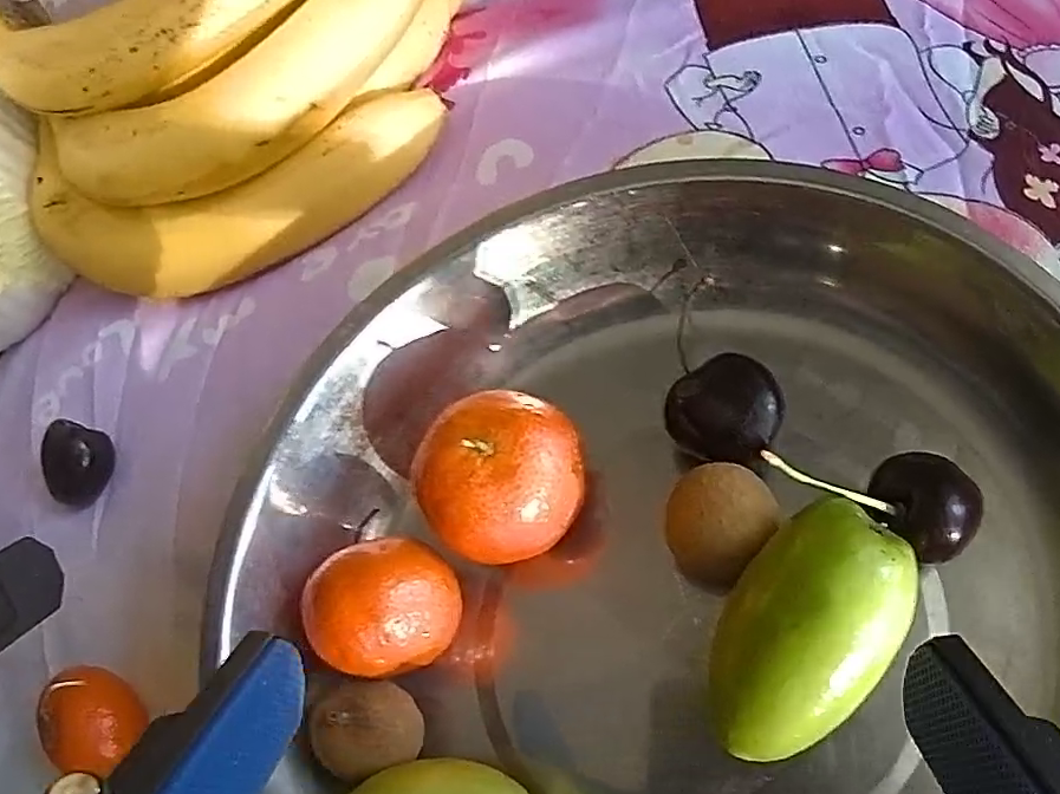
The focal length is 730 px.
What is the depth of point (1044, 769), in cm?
6.7
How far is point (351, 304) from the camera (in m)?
0.219
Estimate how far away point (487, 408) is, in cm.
16.2
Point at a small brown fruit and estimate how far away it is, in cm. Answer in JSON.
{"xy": [717, 516], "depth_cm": 15.6}
